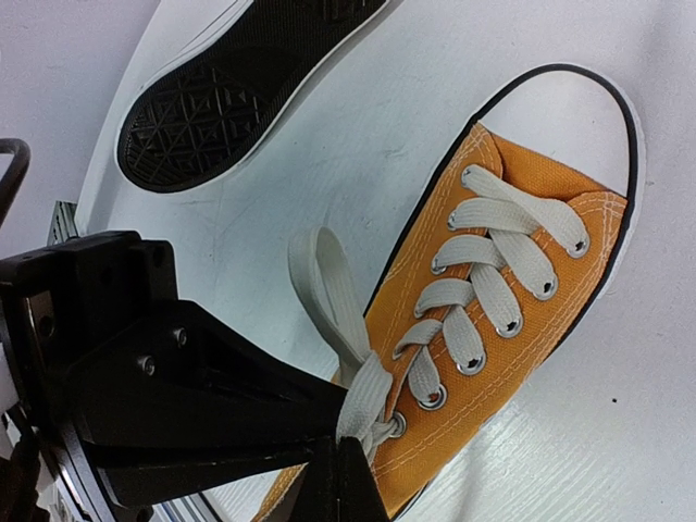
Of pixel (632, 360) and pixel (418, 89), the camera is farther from pixel (418, 89).
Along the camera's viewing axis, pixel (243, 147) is 244 mm out.
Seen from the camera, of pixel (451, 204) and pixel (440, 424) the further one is pixel (451, 204).
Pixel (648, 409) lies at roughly 113 mm from the camera.
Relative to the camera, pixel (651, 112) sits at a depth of 117 mm.
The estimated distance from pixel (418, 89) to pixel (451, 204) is 88 mm.
